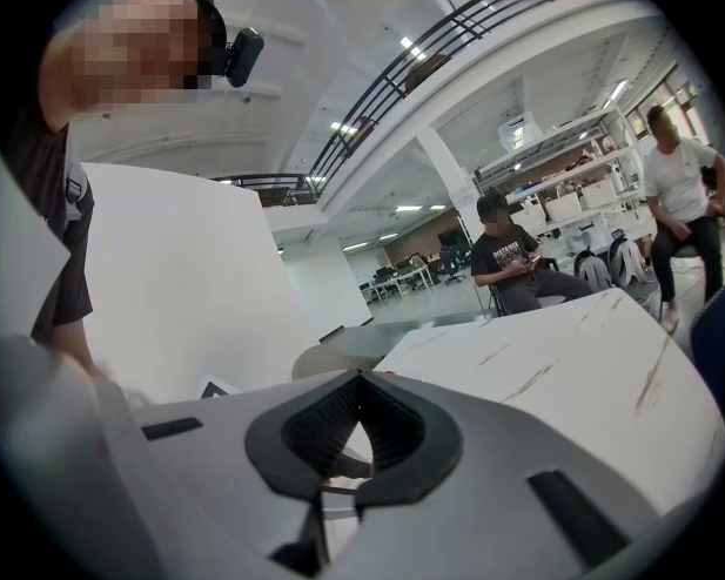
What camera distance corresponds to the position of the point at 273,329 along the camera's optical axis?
3.464ft

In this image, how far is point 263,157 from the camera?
438.6 cm

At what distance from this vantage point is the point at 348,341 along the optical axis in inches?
136.48

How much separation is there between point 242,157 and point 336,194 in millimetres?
3960

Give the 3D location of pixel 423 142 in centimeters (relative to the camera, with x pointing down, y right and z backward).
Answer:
(-176.4, 72.7, -168.4)

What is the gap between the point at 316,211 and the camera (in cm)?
336.2

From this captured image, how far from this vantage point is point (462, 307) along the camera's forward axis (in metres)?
2.710

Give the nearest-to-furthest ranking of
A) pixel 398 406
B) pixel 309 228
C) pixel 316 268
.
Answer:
pixel 398 406 → pixel 309 228 → pixel 316 268

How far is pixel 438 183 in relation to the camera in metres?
3.886

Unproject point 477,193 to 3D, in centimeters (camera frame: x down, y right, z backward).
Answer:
(-103.5, 123.1, -155.1)

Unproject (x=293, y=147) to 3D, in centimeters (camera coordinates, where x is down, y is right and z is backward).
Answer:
(-369.7, -181.4, -368.1)

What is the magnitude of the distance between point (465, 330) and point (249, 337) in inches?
42.37

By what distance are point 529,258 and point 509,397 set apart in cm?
108.4

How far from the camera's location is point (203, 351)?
71.1 centimetres

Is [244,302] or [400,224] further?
[400,224]

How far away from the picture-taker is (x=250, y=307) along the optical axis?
99.1 cm

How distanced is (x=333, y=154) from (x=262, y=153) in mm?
3050

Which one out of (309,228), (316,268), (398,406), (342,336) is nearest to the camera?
(398,406)

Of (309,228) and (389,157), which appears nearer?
(389,157)

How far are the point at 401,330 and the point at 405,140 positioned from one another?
9.119 ft

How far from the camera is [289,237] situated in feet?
12.560

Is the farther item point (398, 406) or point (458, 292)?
point (458, 292)

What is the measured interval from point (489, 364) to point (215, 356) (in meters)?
1.137
